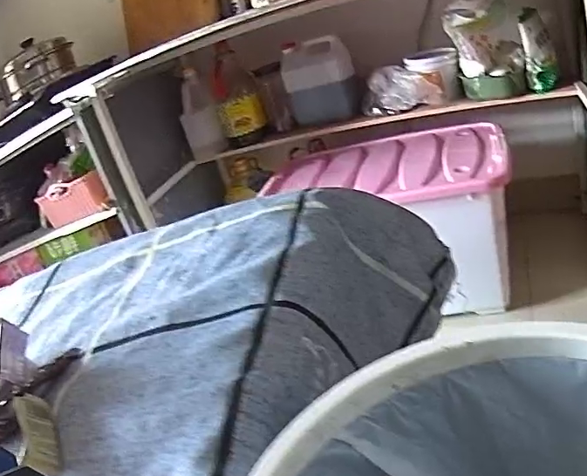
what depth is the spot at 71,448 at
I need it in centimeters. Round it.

30 centimeters

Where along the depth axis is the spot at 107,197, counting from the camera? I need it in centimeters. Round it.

125 centimeters

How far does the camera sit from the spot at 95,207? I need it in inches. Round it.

49 inches

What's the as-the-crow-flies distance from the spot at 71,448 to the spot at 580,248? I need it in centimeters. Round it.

120 centimeters

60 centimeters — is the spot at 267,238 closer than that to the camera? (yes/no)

yes

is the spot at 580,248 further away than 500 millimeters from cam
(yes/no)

yes

